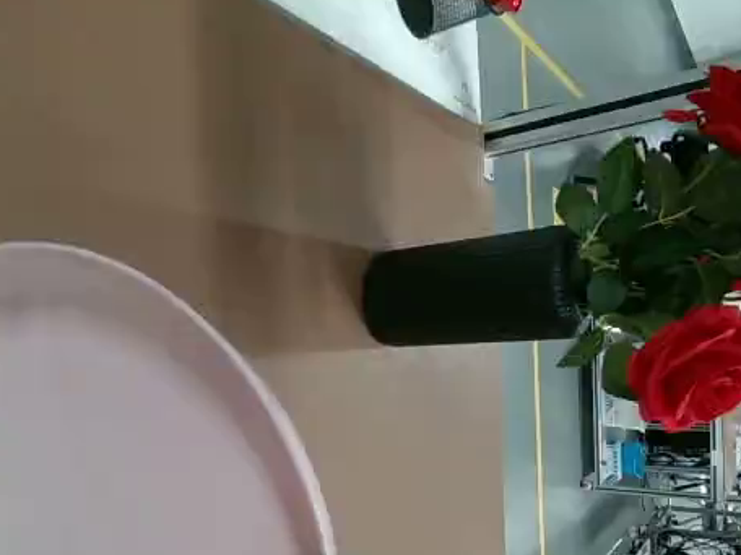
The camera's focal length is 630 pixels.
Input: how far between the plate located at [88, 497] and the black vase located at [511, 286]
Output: About 39.4 centimeters
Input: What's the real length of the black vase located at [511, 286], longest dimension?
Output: About 19.6 centimeters
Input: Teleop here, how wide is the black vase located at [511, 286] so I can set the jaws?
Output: About 8.8 centimeters
